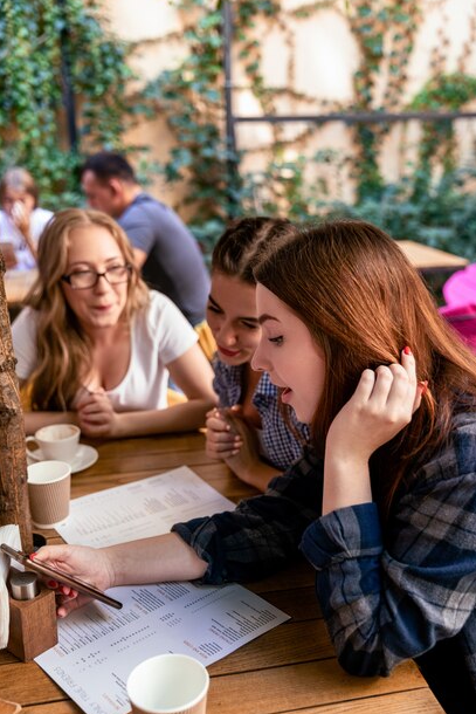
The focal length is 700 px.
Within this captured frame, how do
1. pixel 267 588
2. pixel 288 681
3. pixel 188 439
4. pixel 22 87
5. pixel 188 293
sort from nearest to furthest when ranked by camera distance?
pixel 288 681 < pixel 267 588 < pixel 188 439 < pixel 188 293 < pixel 22 87

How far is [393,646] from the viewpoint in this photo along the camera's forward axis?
90cm

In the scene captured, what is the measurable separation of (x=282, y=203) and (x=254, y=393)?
4.69 m

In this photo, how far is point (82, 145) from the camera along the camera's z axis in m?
5.63

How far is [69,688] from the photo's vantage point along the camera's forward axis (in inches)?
35.8

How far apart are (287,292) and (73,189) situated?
495 cm

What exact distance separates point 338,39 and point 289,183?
126 cm

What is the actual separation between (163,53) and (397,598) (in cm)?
552

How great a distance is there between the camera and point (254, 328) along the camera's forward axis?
1.52m

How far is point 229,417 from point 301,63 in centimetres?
496

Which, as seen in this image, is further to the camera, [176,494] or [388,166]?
[388,166]

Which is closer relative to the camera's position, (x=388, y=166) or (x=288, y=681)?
(x=288, y=681)

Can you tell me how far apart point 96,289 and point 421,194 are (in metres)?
4.98

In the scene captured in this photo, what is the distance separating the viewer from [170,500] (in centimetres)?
146

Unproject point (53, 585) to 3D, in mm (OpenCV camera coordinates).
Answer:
(-270, 334, 1027)

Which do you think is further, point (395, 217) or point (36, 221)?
point (395, 217)

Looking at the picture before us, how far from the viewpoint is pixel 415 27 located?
6034mm

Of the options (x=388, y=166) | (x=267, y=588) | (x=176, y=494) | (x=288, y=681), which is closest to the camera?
(x=288, y=681)

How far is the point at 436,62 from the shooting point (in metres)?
6.17

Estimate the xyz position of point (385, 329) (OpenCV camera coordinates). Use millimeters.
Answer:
(207, -39, 983)

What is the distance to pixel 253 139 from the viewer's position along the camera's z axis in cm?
591

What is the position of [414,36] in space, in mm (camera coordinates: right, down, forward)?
(1531, -2773, 6077)

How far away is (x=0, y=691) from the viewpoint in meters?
0.91
